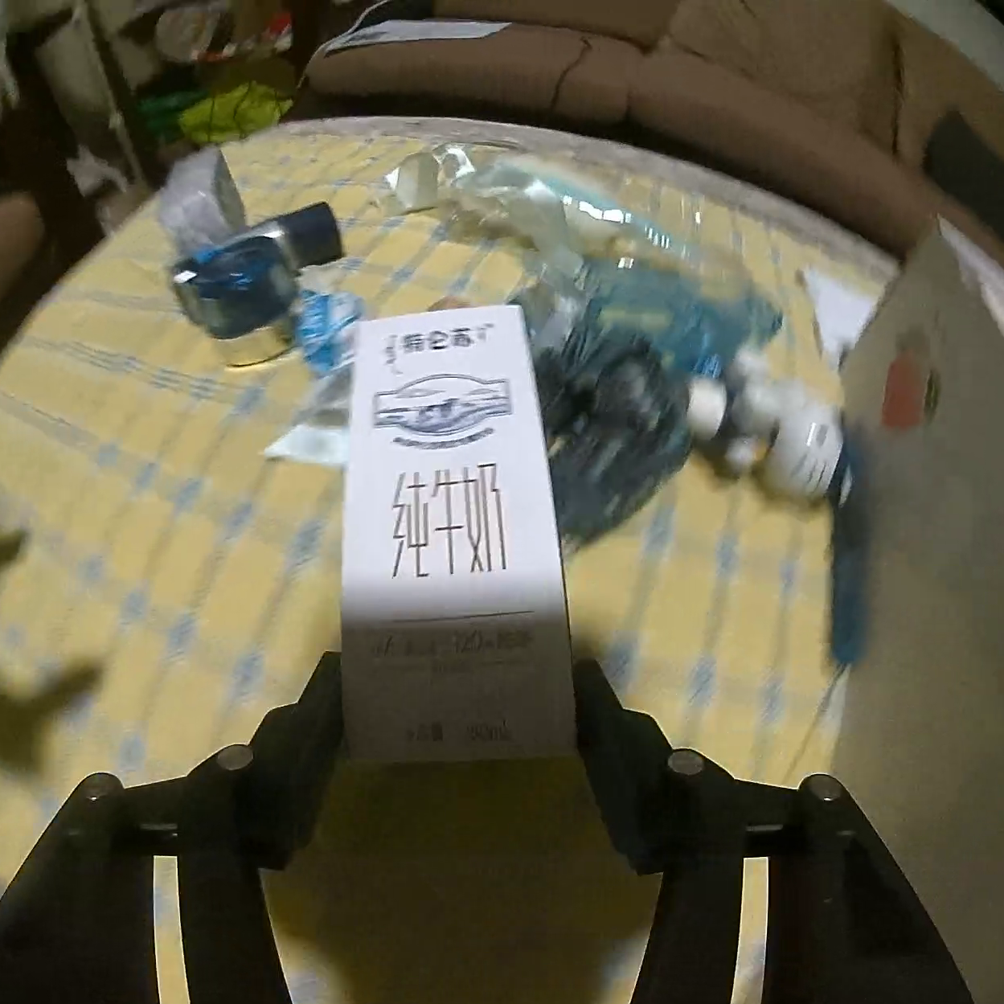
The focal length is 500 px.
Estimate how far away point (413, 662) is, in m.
0.11
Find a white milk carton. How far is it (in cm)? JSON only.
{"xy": [451, 515], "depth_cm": 11.9}
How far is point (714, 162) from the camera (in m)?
0.55
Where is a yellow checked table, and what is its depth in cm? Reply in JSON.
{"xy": [93, 515], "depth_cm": 17.0}
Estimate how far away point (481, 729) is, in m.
0.10
